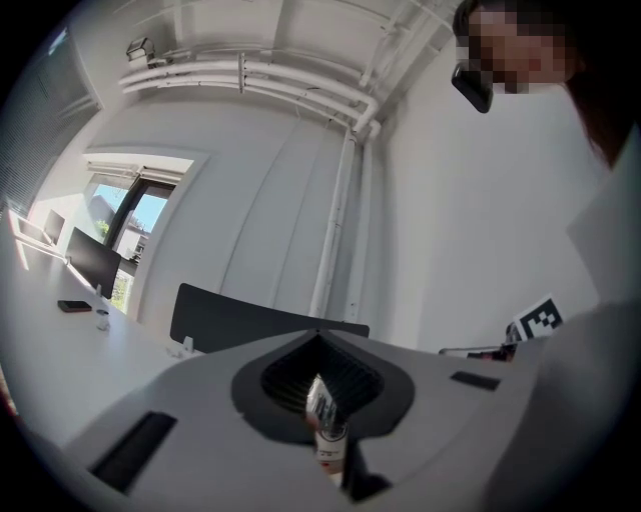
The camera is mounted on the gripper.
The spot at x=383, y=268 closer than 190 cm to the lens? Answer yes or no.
Yes
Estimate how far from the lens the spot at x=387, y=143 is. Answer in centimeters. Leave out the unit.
145.6
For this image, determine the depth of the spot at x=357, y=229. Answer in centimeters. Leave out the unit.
100.9
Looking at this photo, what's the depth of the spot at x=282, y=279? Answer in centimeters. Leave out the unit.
82.6
